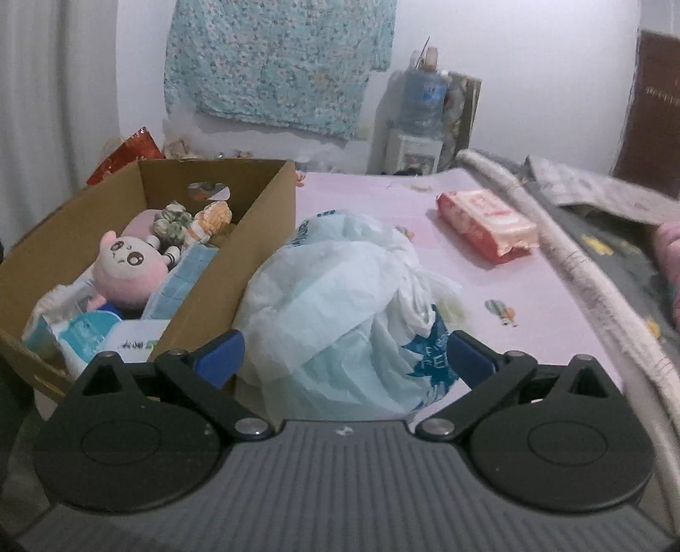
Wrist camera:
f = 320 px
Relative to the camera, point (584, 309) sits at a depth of 0.35 meters.
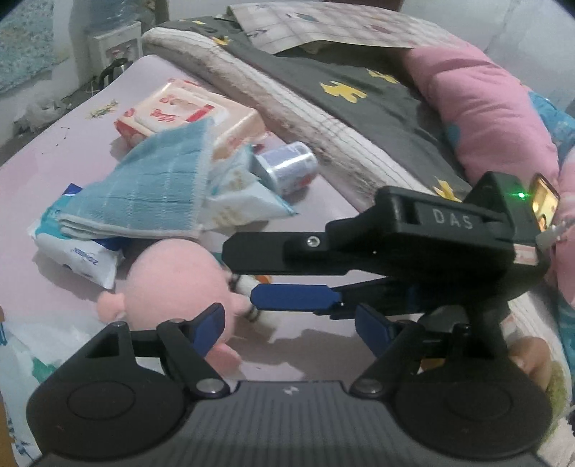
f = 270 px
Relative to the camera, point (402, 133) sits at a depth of 0.37 meters.
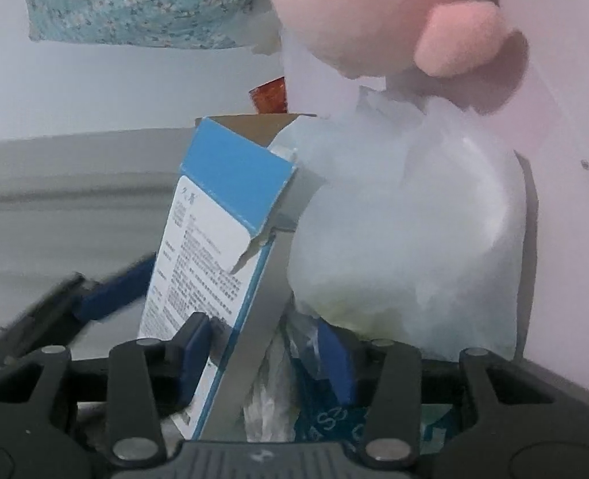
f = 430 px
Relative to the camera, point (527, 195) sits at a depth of 0.12 meters.
